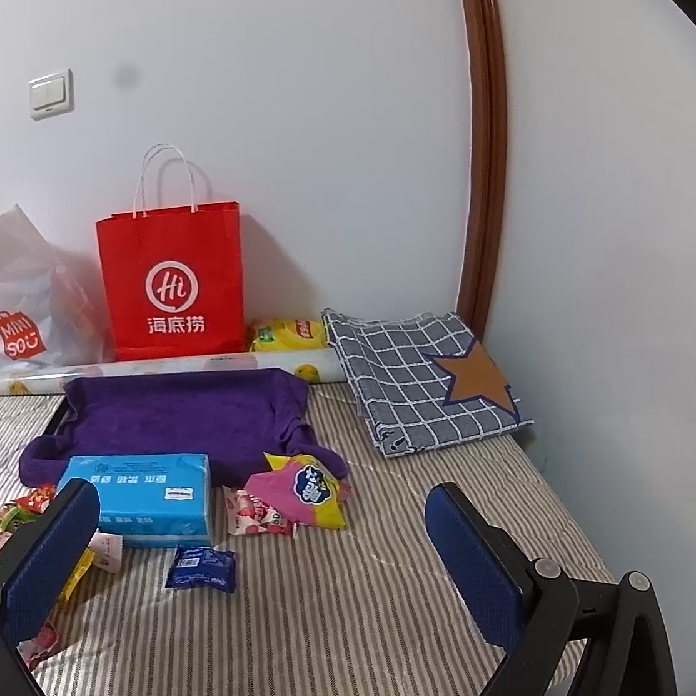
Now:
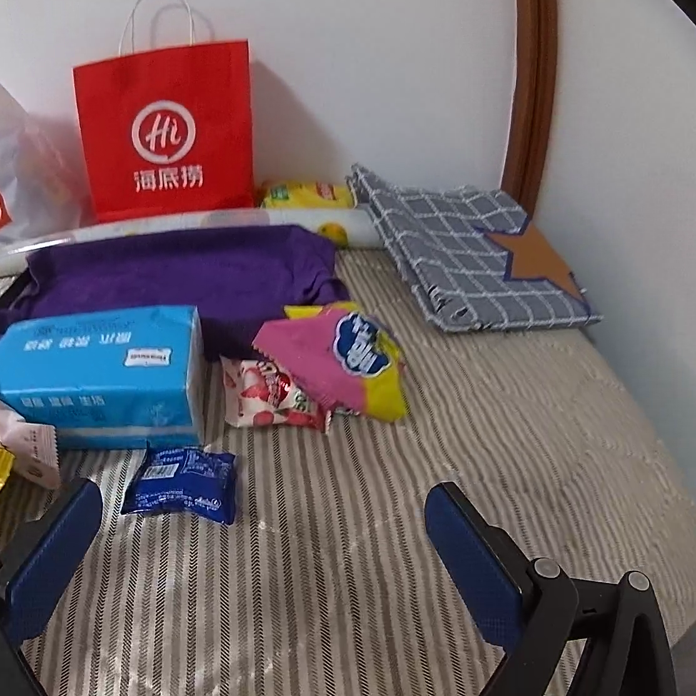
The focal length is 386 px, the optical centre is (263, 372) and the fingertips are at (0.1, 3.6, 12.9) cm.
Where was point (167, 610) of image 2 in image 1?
[193, 644]
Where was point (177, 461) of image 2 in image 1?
[198, 556]
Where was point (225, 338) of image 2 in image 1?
[225, 473]
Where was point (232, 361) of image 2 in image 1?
[231, 489]
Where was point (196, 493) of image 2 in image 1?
[212, 575]
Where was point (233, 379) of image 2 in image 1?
[232, 503]
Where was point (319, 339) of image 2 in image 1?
[285, 484]
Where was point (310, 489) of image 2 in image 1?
[281, 572]
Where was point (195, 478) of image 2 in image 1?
[211, 567]
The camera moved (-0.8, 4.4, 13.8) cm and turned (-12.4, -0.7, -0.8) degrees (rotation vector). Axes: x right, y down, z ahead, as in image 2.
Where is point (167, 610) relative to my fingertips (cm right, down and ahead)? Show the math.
Match in image 1: (193, 644)
Lens distortion: too large to triangulate
Estimated depth ≈ 15.8 cm
Right of the camera ≈ -4.7 cm
Down from the camera ≈ 11.6 cm
From the fingertips = (right, down, depth) - fingertips = (-4.7, 11.6, 15.8) - (0.1, 3.6, 12.9) = (-4.8, 8.0, 2.9) cm
If I closed now, would that point be between the fingertips? no
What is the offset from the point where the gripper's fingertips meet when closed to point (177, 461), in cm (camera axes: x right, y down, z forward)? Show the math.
Match in image 1: (198, 556)
Lens distortion: too large to triangulate
Estimated depth ≈ 21.2 cm
Right of the camera ≈ -4.9 cm
Down from the camera ≈ 5.1 cm
From the fingertips = (right, down, depth) - fingertips = (-4.9, 5.1, 21.2) - (0.1, 3.6, 12.9) = (-5.0, 1.5, 8.3) cm
If I closed now, would that point be between the fingertips? no
